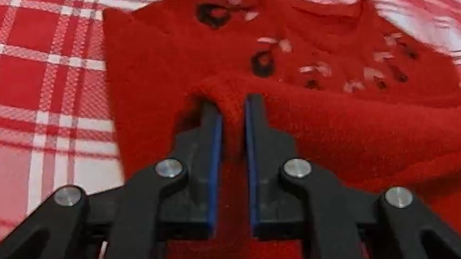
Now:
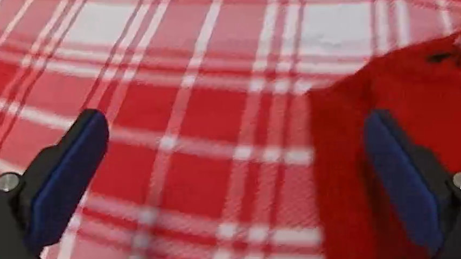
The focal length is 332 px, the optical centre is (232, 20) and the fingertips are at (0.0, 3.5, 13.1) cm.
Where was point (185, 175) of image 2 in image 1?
[10, 75]
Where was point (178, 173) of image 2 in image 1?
[4, 72]
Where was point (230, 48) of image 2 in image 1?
out of view
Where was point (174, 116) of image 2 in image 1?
[3, 28]
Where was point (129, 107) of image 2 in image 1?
out of view
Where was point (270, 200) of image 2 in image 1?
[73, 97]
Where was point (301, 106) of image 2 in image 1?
[100, 28]
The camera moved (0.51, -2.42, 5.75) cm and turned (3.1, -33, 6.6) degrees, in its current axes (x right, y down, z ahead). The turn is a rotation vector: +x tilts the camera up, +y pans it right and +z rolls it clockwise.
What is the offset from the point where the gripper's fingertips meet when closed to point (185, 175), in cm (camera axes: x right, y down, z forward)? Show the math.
In image 1: (10, 75)
Lens distortion: noticeable, but triangulation still works here
With the camera's turn undone = (10, 75) rotated by (-3.1, 33, -6.6) degrees = (233, 95)
Disparity in y = 95 - 175 = -80 px
Pixels from centre = 95 - 20 = 75 px
Depth = (focal length · move down - pixels from centre · move ahead) / disparity = (332 · (-2.42) - 75 · 5.75) / (-80) = (-803.44 - 431.25) / (-80) = -1234.69 / (-80) = 15.4 cm
Right of the camera ≈ -2.4 cm
Down from the camera ≈ 7.9 cm
From the fingertips = (right, down, depth) - fingertips = (-2.4, 7.9, 15.4) - (0.0, 3.5, 13.1) = (-2.4, 4.4, 2.3) cm
Is that point where the fingertips would close? no
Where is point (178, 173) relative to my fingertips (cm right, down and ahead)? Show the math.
In image 1: (4, 72)
Lens distortion: noticeable, but triangulation still works here
With the camera's turn undone = (4, 72) rotated by (-3.1, 33, -6.6) degrees = (229, 92)
Disparity in y = 92 - 173 = -81 px
Pixels from centre = 92 - 20 = 72 px
Depth = (focal length · move down - pixels from centre · move ahead) / disparity = (332 · (-2.42) - 72 · 5.75) / (-81) = (-803.44 - 414) / (-81) = -1217.44 / (-81) = 15.0 cm
Right of the camera ≈ -2.7 cm
Down from the camera ≈ 7.5 cm
From the fingertips = (right, down, depth) - fingertips = (-2.7, 7.5, 15.0) - (0.0, 3.5, 13.1) = (-2.7, 4.0, 1.9) cm
Is that point where the fingertips would close? no
